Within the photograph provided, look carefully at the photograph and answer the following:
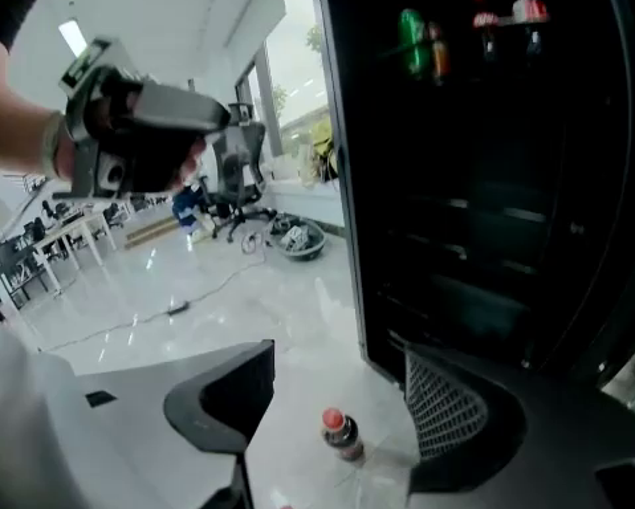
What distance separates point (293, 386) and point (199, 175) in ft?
6.33

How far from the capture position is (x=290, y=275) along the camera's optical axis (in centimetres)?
113.6

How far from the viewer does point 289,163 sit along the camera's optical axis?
1.90 metres

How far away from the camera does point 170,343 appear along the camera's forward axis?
774 mm

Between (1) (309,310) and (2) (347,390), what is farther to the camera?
(1) (309,310)

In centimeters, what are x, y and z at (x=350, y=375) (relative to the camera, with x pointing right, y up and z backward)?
(9.8, -38.4, -57.4)

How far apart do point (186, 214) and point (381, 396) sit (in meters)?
2.35

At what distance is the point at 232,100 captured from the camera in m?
2.41

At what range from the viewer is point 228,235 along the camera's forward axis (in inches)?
70.59

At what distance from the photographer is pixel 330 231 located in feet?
5.02

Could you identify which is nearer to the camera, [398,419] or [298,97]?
[398,419]

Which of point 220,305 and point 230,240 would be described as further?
point 230,240

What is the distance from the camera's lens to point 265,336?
2.528 feet

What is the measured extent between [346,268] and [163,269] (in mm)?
1526

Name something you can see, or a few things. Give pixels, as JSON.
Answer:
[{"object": "black fridge", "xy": [508, 170]}, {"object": "soda bottle", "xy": [338, 432]}]

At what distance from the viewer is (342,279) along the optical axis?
1018 millimetres

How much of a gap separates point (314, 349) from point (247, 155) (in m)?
1.63

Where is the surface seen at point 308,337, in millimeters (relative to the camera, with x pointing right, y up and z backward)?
(-38, -317, -739)
